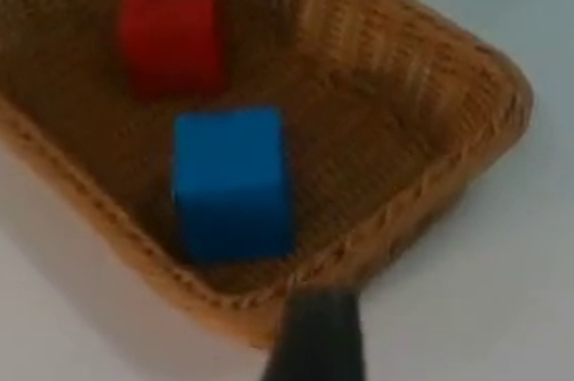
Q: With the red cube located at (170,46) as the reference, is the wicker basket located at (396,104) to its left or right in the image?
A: Right.
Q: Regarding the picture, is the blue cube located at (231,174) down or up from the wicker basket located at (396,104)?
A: Down.
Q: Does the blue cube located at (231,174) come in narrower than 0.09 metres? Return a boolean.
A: True
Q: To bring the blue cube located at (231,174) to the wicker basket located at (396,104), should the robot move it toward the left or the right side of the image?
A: Right.
